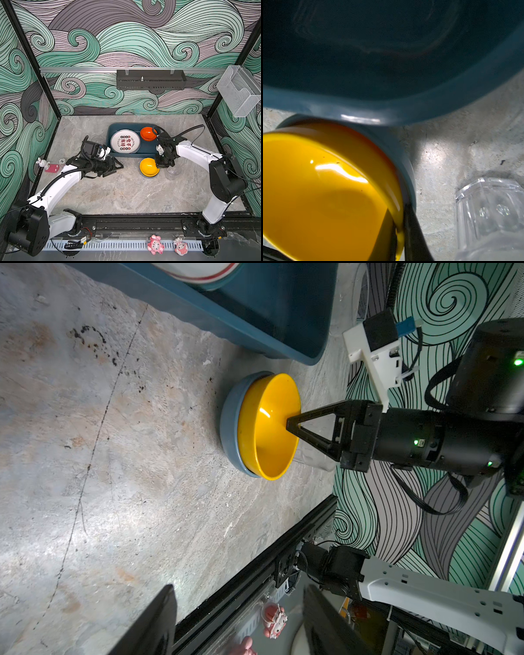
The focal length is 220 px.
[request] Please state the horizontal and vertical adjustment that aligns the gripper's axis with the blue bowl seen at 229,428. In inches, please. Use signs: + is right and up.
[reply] [-0.3, 0.6]
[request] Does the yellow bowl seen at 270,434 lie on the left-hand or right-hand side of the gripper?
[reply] right
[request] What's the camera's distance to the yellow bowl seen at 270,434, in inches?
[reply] 12.1
